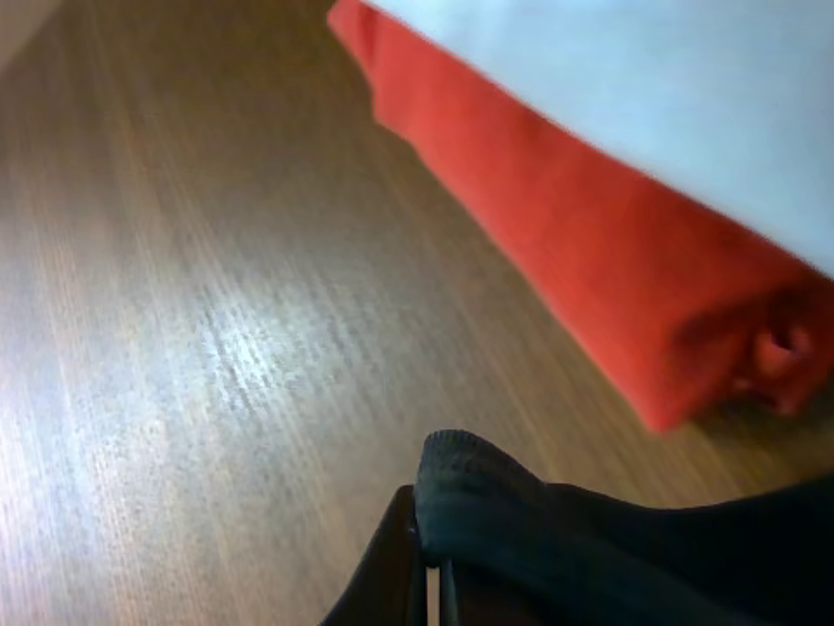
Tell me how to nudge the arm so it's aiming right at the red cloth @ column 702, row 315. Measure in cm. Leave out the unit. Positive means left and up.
[-5.8, 1.8]
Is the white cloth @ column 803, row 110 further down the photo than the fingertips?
no
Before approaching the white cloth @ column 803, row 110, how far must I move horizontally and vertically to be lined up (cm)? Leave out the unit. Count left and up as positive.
[-5.7, 6.3]
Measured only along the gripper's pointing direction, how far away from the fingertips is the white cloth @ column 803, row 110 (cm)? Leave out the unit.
2.1
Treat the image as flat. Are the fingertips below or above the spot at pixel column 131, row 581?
above
